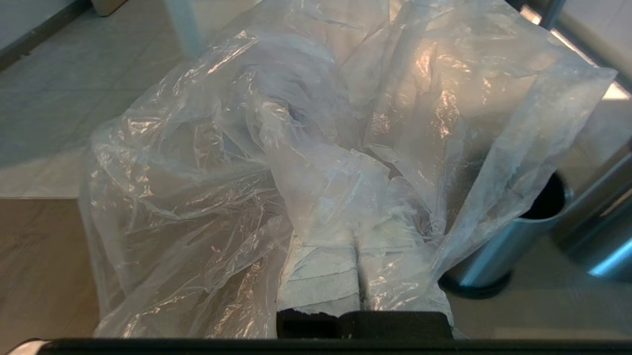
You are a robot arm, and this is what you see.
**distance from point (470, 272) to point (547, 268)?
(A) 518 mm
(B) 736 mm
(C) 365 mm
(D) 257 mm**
(D) 257 mm

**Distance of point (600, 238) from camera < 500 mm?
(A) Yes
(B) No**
(B) No

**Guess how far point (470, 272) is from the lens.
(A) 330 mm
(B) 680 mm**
(B) 680 mm

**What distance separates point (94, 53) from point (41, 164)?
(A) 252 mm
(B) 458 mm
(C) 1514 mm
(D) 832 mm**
(D) 832 mm

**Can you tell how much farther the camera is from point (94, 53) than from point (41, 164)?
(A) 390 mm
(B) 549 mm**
(B) 549 mm

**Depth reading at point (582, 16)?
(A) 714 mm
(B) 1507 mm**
(B) 1507 mm

